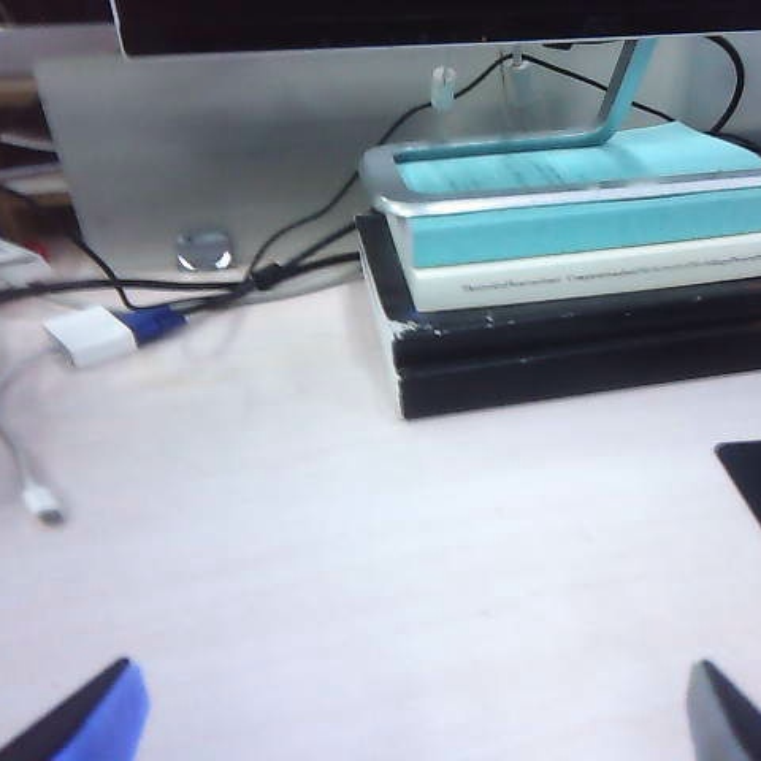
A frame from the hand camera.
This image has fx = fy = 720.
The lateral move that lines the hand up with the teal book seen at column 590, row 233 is 0.068 metres right.
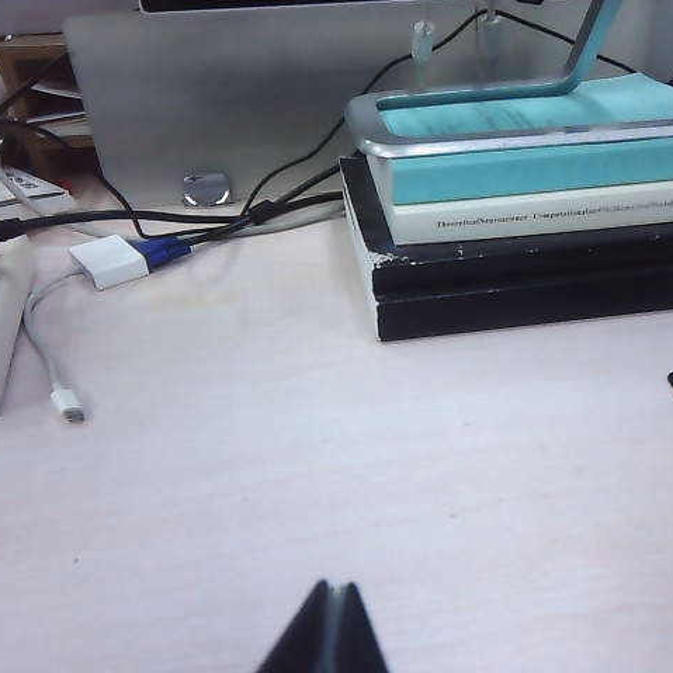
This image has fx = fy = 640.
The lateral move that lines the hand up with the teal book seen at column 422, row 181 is 0.017 metres right.
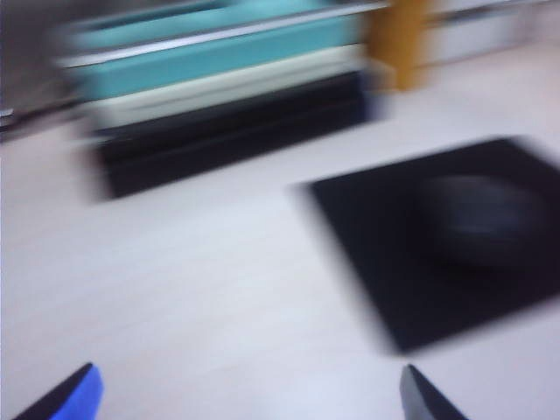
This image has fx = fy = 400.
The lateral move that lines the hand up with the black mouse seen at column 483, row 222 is 0.127 metres right.
